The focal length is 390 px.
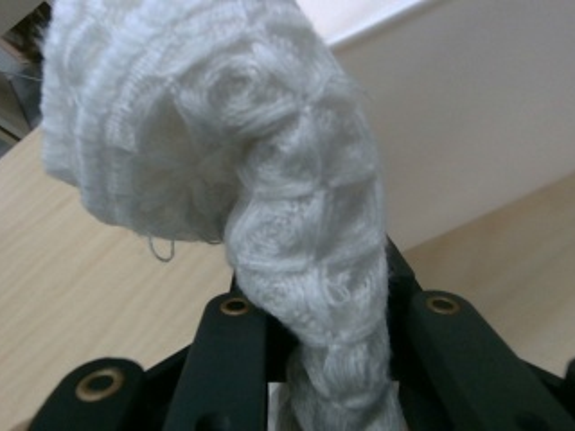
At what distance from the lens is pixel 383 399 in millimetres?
73

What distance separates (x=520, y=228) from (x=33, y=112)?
1.814m

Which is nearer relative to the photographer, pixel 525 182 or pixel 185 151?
pixel 185 151

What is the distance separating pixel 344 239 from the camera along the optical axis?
67mm

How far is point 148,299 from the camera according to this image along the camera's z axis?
0.243 meters

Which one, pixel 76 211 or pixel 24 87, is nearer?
pixel 76 211

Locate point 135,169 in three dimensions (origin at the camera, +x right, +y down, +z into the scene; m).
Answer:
(-0.026, -0.008, 0.066)

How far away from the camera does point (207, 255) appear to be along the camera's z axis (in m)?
0.242

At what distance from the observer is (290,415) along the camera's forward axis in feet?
0.249

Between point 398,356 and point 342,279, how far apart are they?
2.2 centimetres

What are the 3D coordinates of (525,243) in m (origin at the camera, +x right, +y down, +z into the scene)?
(0.115, 0.013, 0.188)

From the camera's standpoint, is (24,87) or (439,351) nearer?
(439,351)

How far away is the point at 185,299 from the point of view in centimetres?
23.5

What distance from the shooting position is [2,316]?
27.7cm

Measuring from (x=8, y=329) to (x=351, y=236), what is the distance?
30.1cm

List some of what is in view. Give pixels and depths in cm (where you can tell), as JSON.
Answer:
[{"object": "table", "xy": [38, 297], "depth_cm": 27.4}, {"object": "white knitted cloth", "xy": [245, 169], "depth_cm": 6.5}, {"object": "white bin", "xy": [513, 115]}]

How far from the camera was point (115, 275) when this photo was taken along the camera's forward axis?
0.260 meters

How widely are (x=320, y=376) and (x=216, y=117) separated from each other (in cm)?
4.8
